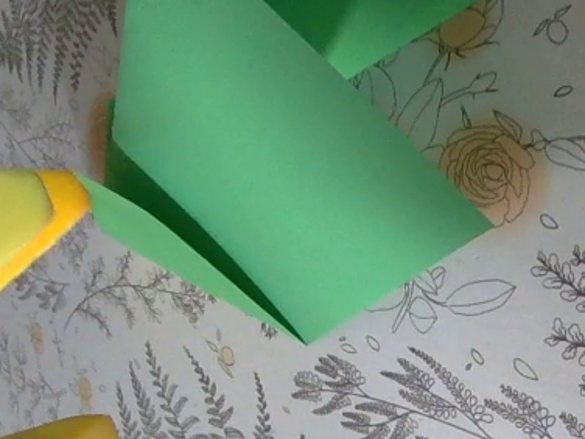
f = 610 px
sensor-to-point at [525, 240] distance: 5.5 inches
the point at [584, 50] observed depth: 5.0 inches
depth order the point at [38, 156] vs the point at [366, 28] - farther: the point at [38, 156]
